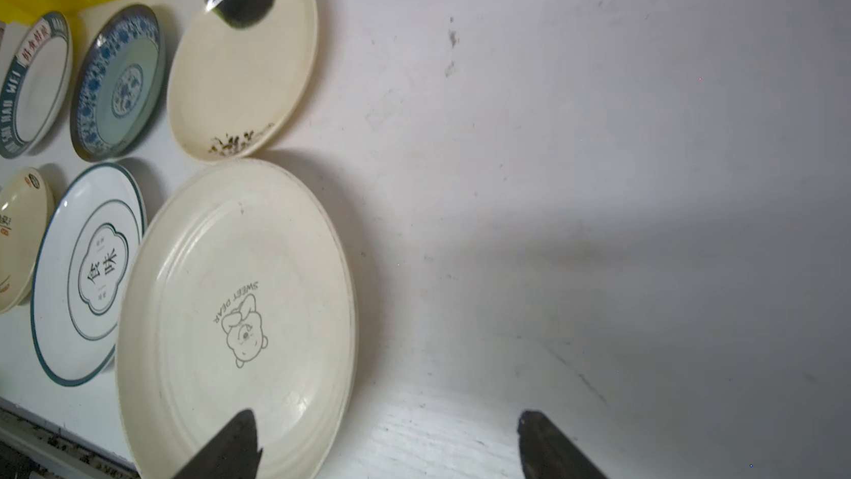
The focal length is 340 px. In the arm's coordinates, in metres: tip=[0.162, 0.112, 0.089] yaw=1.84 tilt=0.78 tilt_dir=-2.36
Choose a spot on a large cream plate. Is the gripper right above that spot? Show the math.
Large cream plate: at (248, 47)
Spot straight below the gripper: (455, 373)
Gap right in the image ≈ -0.158 m
Gap up in the image ≈ 0.221 m
Image right, in the arm's axes = (cos(yaw), sin(yaw)) = (cos(1.84), sin(1.84)) = (-0.266, 0.964)
Image up, in the arm's axes = (-sin(yaw), cos(yaw)) = (-0.964, -0.266)
Move = gap right × image right + gap up × image up = -0.158 × (-0.266, 0.964) + 0.221 × (-0.964, -0.266) = (-0.171, -0.211) m
Goal = tip + move = (0.162, 0.112) + (-0.171, -0.211) = (-0.009, -0.099) m
Distance to move = √((-0.171)² + (-0.211)²) = 0.272 m
Lined up (within 0.02 m)? 0.272 ≥ 0.02, so no
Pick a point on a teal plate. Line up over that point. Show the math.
Teal plate: at (122, 68)
Spot straight below the gripper: (455, 373)
Gap right in the image ≈ -0.340 m
Gap up in the image ≈ 0.259 m
Image right, in the arm's axes = (cos(yaw), sin(yaw)) = (cos(1.84), sin(1.84)) = (-0.266, 0.964)
Image up, in the arm's axes = (-sin(yaw), cos(yaw)) = (-0.964, -0.266)
Move = gap right × image right + gap up × image up = -0.340 × (-0.266, 0.964) + 0.259 × (-0.964, -0.266) = (-0.159, -0.397) m
Goal = tip + move = (0.162, 0.112) + (-0.159, -0.397) = (0.003, -0.285) m
Distance to move = √((-0.159)² + (-0.397)²) = 0.428 m
Lined up before the move (within 0.02 m)? 0.428 ≥ 0.02, so no
